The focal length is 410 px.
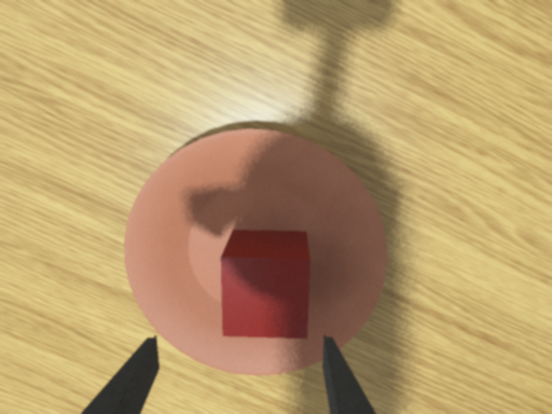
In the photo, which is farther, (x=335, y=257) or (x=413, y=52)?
(x=335, y=257)

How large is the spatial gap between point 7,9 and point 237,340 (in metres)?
0.244

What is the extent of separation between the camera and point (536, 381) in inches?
11.32

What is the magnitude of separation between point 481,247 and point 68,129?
271 millimetres

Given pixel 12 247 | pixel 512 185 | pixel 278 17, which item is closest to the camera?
pixel 278 17

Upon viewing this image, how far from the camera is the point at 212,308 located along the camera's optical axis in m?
0.273

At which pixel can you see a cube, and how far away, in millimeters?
[265, 284], 218 millimeters

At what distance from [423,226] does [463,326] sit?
0.078 m

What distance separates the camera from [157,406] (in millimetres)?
303

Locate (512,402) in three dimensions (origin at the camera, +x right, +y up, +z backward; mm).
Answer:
(170, -140, -293)

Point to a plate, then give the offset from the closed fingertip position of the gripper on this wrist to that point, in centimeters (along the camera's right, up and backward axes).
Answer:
(262, 198), offset (0.5, 5.9, -10.4)

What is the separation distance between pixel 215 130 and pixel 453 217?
0.159 meters

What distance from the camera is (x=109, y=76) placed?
0.243 metres

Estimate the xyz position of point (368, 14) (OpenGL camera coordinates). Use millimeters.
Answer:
(52, 109, -231)

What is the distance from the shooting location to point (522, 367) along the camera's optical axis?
0.285 metres

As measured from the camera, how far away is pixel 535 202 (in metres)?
0.255

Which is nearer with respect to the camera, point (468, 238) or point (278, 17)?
point (278, 17)

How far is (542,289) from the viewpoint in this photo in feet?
0.885

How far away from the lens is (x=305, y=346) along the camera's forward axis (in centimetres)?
26.6
